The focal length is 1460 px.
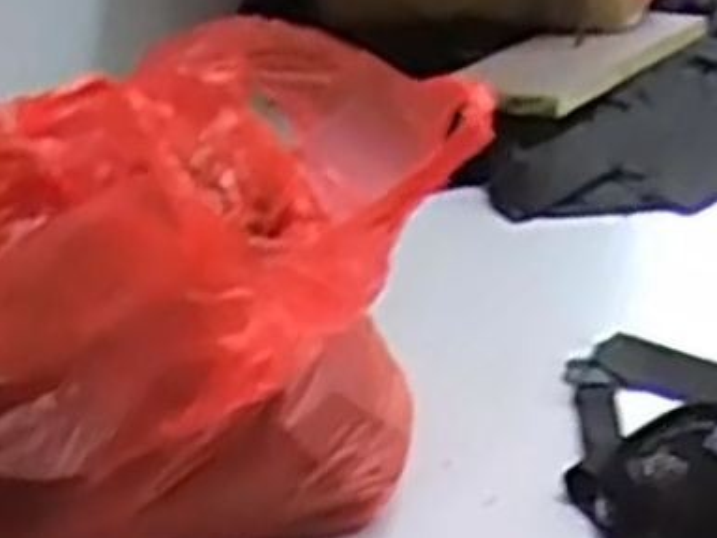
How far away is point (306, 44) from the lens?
2.797 feet

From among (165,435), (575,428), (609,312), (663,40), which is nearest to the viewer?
(165,435)

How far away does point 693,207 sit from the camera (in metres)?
1.265

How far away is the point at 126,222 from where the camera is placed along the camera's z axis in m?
0.750

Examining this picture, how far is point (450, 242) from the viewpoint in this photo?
121.8 cm

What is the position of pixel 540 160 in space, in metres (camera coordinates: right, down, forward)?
(0.151, -0.090, 1.210)

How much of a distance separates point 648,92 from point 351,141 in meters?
0.462

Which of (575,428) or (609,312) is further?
(609,312)

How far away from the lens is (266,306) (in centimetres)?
70.6

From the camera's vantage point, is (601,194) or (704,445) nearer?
(704,445)

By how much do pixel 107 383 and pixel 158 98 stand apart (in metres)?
0.183

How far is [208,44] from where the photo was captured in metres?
0.835

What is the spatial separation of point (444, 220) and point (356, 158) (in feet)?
0.825

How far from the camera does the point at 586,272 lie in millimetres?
1199

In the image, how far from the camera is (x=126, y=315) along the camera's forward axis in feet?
2.232

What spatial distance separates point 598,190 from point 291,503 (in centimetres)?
52.3

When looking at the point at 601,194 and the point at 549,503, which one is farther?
the point at 601,194

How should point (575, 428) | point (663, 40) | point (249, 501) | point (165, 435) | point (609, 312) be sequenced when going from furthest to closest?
point (663, 40), point (609, 312), point (575, 428), point (249, 501), point (165, 435)

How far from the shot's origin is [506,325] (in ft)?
4.017

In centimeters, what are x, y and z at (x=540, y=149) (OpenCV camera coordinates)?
(15.1, -9.9, 120.7)

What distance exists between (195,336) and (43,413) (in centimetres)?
8.1

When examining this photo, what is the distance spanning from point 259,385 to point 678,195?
0.659 metres

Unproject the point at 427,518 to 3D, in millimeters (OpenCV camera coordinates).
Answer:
(40, 144, 839)
